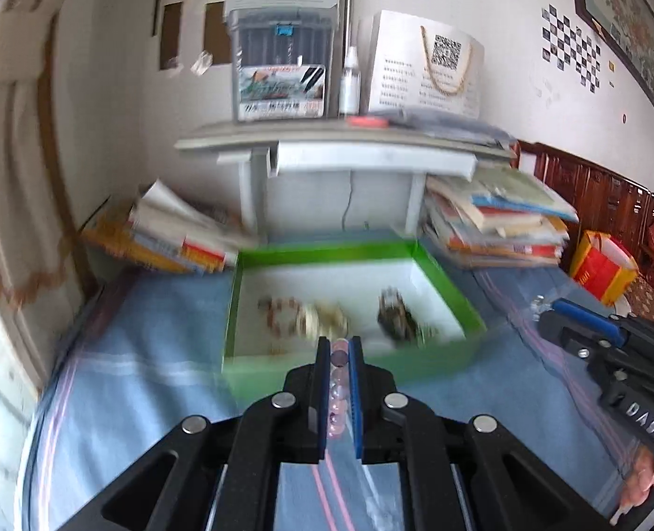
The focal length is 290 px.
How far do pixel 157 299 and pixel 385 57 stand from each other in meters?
0.541

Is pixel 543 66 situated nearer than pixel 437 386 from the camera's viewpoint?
No

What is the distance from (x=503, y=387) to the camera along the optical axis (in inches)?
11.23

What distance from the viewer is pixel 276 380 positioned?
0.825ft

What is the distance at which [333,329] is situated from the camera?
0.342 metres

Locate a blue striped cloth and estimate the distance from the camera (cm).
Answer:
[150, 349], 32.1 cm

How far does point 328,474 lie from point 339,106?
1.572 feet

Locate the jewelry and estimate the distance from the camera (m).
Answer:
[299, 319], 0.349 m

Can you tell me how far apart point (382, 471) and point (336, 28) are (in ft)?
1.779

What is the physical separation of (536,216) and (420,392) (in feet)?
1.321

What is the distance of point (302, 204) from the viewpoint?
612mm

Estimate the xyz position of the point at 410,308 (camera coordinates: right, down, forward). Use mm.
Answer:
(120, 62, 403)

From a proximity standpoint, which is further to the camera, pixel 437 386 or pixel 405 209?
pixel 405 209

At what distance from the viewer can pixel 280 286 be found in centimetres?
41.8

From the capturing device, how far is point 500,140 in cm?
34.6

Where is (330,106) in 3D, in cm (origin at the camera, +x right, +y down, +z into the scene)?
(0.4, -23.9, 38.8)

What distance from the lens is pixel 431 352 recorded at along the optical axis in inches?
10.51

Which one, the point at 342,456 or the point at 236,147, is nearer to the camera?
the point at 342,456

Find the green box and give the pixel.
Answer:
(449, 297)

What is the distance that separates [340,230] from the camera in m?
0.663

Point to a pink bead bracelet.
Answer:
(337, 396)
